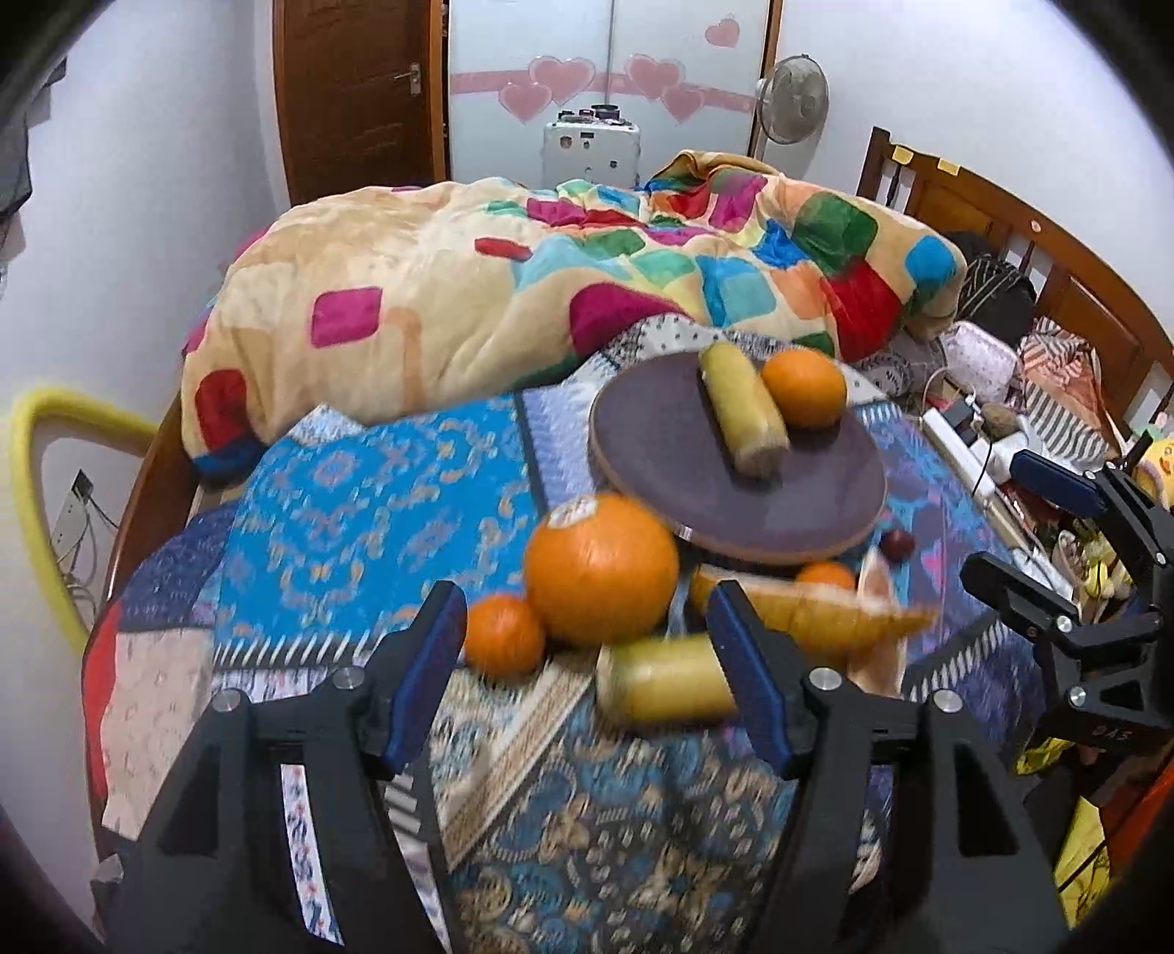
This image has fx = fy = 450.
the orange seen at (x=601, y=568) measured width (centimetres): 6.4
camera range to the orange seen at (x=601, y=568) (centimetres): 17.1
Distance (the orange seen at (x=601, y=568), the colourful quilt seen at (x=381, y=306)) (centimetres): 44.3
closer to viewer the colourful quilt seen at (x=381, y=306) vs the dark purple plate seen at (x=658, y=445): dark purple plate
